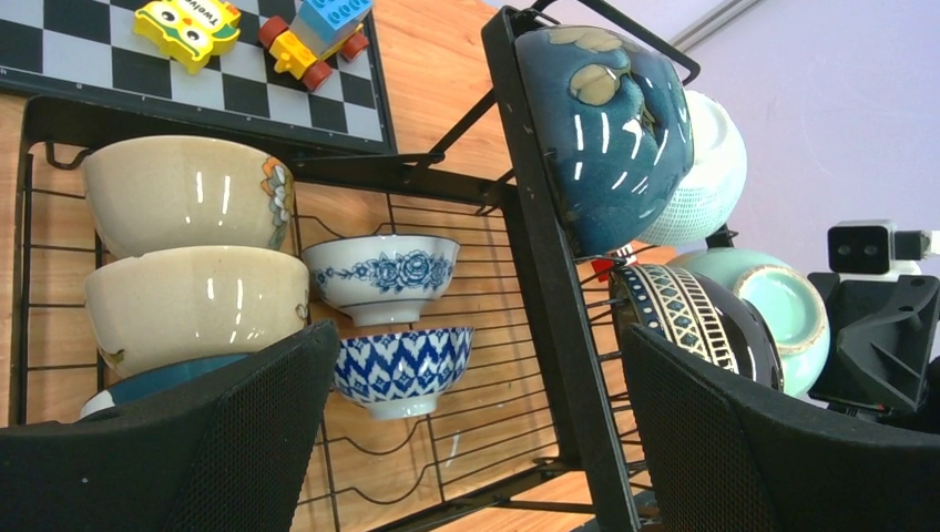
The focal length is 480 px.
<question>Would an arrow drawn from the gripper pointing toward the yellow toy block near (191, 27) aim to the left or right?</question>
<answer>Left.</answer>
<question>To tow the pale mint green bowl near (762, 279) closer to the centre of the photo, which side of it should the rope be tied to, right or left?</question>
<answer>Left.</answer>
